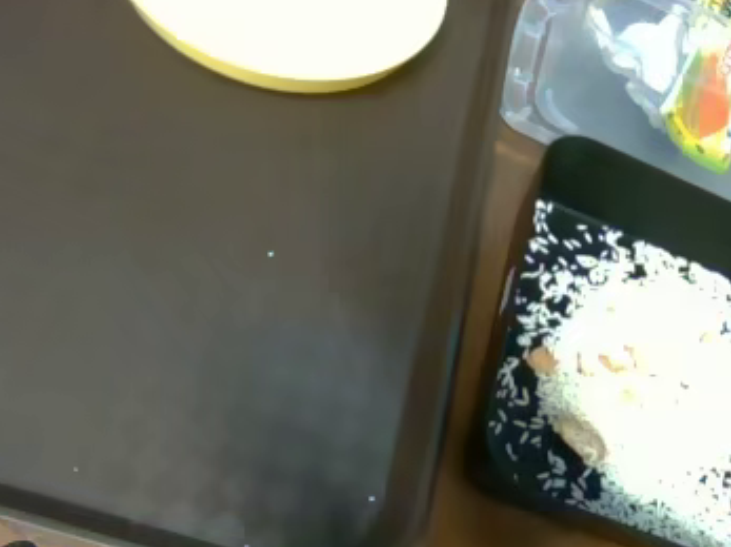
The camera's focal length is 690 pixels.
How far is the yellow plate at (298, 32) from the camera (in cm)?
36.0
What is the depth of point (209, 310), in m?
0.29
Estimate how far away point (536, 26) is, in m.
0.42
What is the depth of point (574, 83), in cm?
40.2
